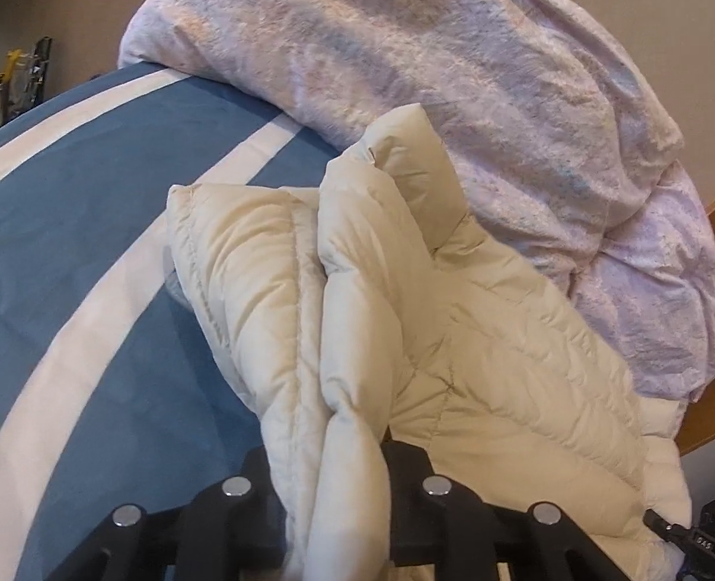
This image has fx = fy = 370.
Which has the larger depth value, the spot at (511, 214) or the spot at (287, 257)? The spot at (511, 214) is the farther one.
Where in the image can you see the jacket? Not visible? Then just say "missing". (487, 357)
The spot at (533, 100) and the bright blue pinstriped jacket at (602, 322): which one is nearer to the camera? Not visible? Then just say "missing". missing
